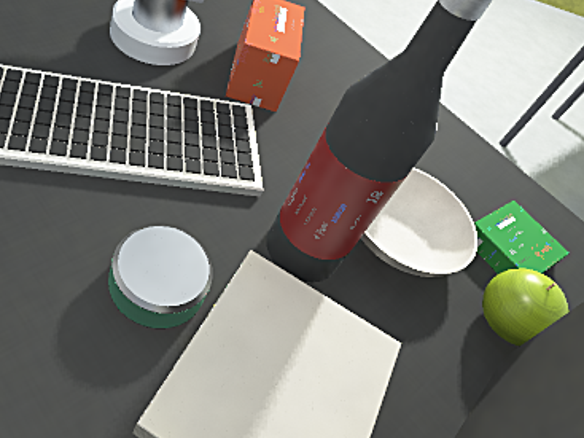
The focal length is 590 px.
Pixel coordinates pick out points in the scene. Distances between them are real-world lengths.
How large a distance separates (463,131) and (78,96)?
50.9 centimetres

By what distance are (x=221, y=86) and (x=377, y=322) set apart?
331 millimetres

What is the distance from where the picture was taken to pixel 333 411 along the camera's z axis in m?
0.478

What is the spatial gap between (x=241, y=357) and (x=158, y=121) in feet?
0.878

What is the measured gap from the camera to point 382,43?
7.459ft

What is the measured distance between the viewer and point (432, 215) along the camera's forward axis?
0.675 meters

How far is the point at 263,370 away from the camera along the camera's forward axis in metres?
0.476

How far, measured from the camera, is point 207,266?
49.8 centimetres

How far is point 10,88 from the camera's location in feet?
1.837

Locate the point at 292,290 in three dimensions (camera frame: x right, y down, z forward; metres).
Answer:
(-0.001, 0.063, 0.532)

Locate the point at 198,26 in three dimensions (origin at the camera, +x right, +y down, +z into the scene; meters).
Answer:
(-0.116, -0.239, 0.703)

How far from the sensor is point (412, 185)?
680 mm

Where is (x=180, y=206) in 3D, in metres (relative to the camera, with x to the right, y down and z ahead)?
(-0.110, -0.012, 0.571)

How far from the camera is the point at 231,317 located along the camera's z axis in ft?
1.619

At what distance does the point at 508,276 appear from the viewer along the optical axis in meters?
0.593
